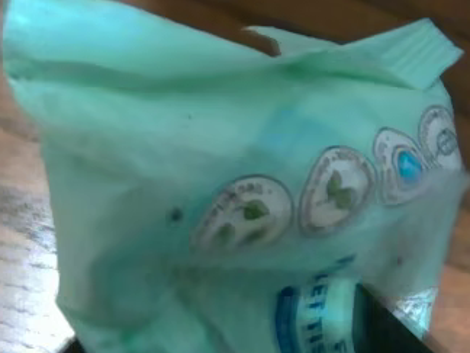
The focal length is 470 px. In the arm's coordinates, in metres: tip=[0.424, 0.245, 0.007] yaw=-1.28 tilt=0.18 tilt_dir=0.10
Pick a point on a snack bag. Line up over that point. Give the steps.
Snack bag: pixel (258, 182)
Spot straight below the gripper: (227, 288)
Offset right in the picture ≈ 0.006 m
Offset up in the picture ≈ 0.031 m
Picture right, in the arm's axes = (cos(yaw), sin(yaw)) = (cos(-1.28), sin(-1.28)) = (0.287, -0.958)
Picture up, in the arm's axes = (-sin(yaw), cos(yaw)) = (0.958, 0.287)
Move = offset right × picture right + offset up × picture up = 0.006 × (0.287, -0.958) + 0.031 × (0.958, 0.287) = (0.031, 0.003) m
Goal = tip + move = (0.424, 0.245) + (0.031, 0.003) = (0.455, 0.248) m
Length of the move = √(0.031² + 0.003²) = 0.031 m
Lined up before the move (within 0.02 m)? 0.031 ≥ 0.02, so no
